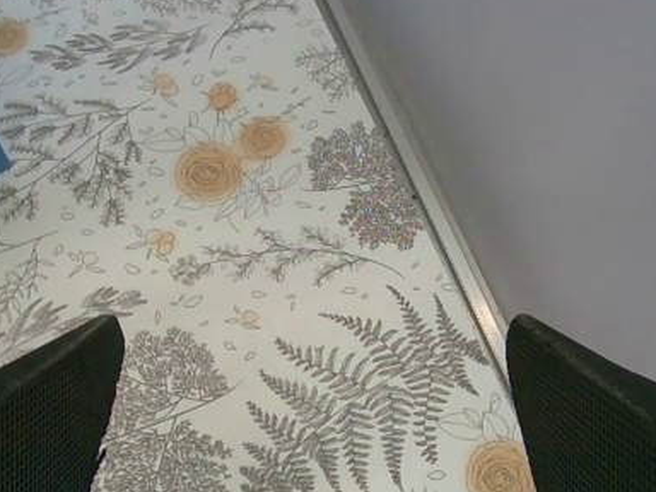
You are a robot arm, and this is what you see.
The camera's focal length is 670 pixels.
- how far away is the spot at pixel (274, 60) from the camera in this shot
- 44.1 centimeters
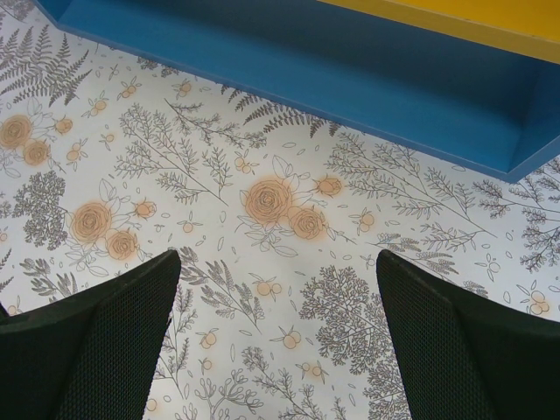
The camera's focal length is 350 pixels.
- how far away is the spot at pixel (325, 258) from the camera in this shot
- 29.2 centimeters
